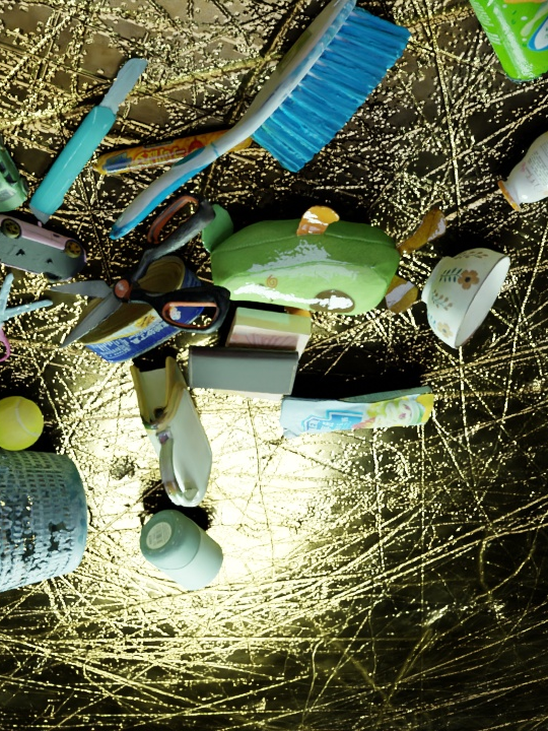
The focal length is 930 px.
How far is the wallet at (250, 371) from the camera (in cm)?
105.2
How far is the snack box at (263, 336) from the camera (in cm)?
106.7
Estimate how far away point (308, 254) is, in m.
0.920
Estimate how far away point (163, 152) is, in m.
0.881
